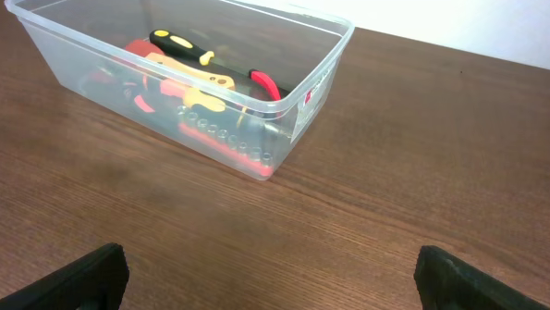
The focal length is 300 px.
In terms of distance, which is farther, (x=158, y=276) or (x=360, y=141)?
(x=360, y=141)

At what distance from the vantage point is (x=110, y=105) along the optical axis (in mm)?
334

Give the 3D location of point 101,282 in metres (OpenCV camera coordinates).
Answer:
(-0.047, 0.035, 0.081)

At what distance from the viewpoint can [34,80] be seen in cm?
37.0

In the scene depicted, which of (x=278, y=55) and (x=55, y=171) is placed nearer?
(x=55, y=171)

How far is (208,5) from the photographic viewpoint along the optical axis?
0.389 m

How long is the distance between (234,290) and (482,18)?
56.6 cm

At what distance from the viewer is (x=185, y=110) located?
0.262 metres

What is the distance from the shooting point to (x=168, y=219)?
0.252m

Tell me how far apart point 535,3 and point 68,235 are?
2.216ft

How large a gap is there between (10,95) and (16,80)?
3.5cm

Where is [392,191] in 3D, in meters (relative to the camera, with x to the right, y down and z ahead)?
(0.114, 0.035, 0.294)

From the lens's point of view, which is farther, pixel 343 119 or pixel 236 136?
pixel 343 119

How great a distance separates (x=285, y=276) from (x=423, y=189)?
6.57 inches

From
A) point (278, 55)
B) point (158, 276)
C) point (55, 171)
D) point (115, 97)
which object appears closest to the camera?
point (158, 276)

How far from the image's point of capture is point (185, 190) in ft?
0.901

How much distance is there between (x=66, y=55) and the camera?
29.9 centimetres

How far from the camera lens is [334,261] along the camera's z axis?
239mm

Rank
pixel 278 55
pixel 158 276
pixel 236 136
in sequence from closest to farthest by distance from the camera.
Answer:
pixel 158 276
pixel 236 136
pixel 278 55

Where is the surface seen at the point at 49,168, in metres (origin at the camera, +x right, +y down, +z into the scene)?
(-0.213, 0.013, 0.279)

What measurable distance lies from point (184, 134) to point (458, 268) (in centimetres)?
26.2

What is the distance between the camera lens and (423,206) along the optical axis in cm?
28.4

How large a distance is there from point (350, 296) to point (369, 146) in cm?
16.7
